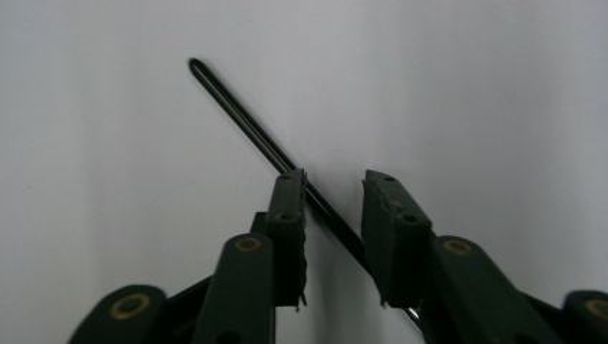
camera depth of the rod at [237, 113]:
120 mm
the spot at pixel [125, 89] distance from lens:
125 mm
3D dist the spot at pixel [95, 250] to the rod at [237, 113]:
82 mm
direct distance the spot at pixel [580, 155]–the spot at pixel [46, 222]:
214 mm
